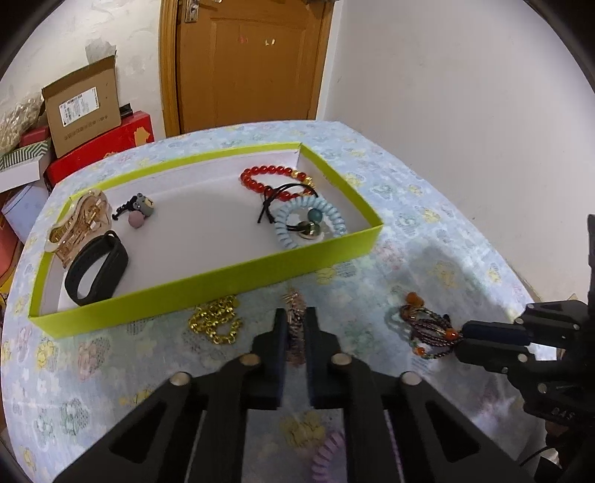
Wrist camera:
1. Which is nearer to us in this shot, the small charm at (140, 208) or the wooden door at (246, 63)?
small charm
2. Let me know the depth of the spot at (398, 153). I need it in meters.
1.056
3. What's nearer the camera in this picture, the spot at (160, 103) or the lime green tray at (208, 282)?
lime green tray at (208, 282)
